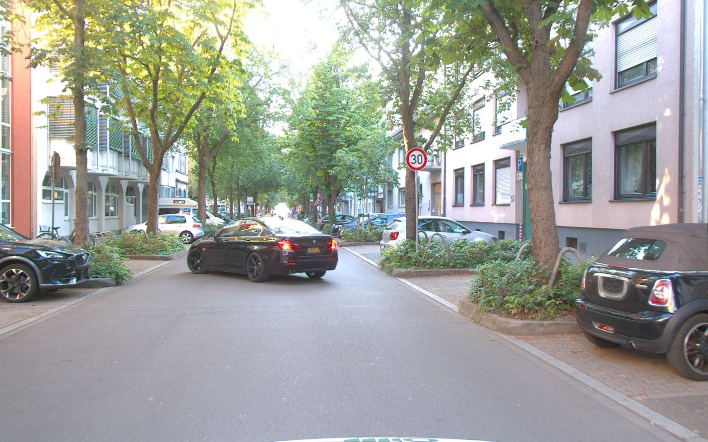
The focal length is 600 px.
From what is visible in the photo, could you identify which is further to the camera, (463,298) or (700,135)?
(700,135)

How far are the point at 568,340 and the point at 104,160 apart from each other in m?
29.3

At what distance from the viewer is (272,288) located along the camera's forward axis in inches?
477

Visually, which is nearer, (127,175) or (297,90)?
(297,90)

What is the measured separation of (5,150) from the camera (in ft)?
75.6

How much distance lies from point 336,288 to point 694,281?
7.75m

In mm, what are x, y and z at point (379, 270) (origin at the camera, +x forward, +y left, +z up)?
(17014, -581, -1440)

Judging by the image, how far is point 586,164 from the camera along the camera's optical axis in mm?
19141

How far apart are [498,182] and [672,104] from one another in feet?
40.3

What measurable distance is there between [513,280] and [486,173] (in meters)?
19.8

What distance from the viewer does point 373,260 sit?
1968cm

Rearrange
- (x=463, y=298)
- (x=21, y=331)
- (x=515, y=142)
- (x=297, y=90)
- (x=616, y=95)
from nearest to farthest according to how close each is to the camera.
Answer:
1. (x=21, y=331)
2. (x=463, y=298)
3. (x=616, y=95)
4. (x=515, y=142)
5. (x=297, y=90)

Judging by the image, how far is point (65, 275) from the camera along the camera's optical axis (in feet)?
35.3

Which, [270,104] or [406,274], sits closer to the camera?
[406,274]

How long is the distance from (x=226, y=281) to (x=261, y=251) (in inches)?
48.1

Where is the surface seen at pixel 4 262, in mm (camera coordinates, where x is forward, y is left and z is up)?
(10465, 6253, -752)

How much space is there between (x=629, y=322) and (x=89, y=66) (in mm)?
12308

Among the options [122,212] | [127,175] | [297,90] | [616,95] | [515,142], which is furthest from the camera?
[122,212]

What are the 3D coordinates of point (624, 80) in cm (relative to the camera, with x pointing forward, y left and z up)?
(1762, -782, 385)

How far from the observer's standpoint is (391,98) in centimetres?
1717

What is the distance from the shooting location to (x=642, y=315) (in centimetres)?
588

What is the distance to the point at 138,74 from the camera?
1934 centimetres

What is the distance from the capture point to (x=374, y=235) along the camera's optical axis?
2950 centimetres
